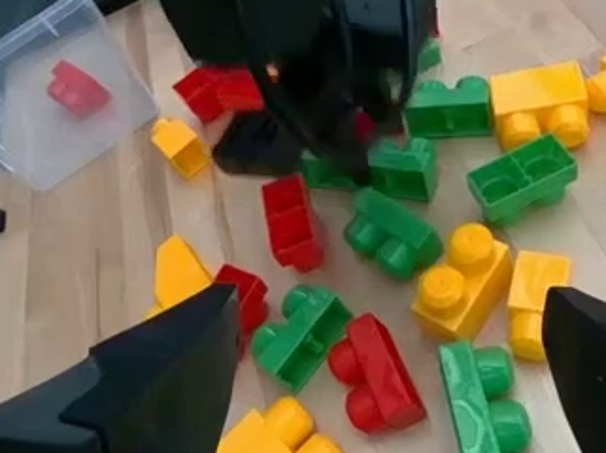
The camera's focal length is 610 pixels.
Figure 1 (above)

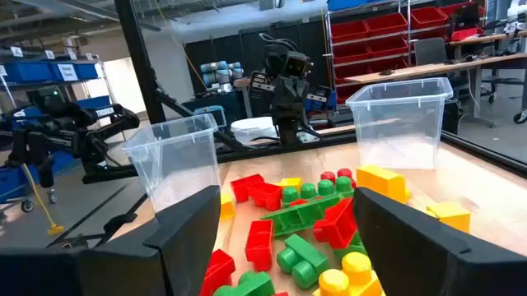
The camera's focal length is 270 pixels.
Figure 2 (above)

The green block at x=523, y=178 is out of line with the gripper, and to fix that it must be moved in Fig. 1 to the left.
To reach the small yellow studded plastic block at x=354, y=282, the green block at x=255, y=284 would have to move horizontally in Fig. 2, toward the right.
